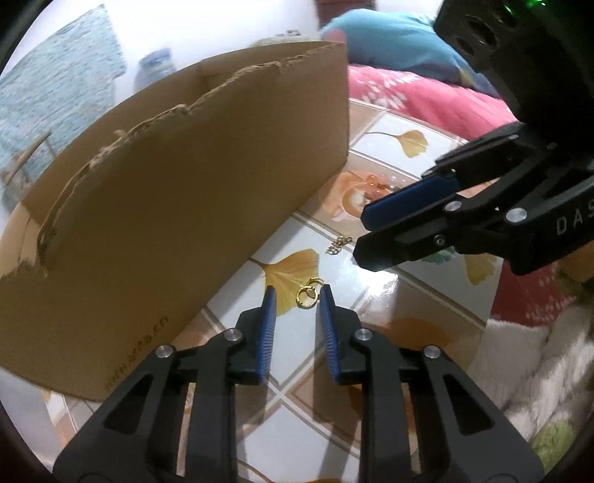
What distance separates the gold earrings at (308, 295) from the camera (centimetres)?
The camera is 13.0cm from the gold earrings at (308, 295).
How far is the surface at (293, 139) from me, looking through this camera (centimetres)?
It's roughly 13.0cm from the lens.
Which of the surface at (368, 324) and the surface at (159, 78) is the camera farther from?
Farther: the surface at (159, 78)
Measure how far the gold earrings at (308, 295) and the surface at (223, 381) are from each other. I need it in centimetres.
8.1cm
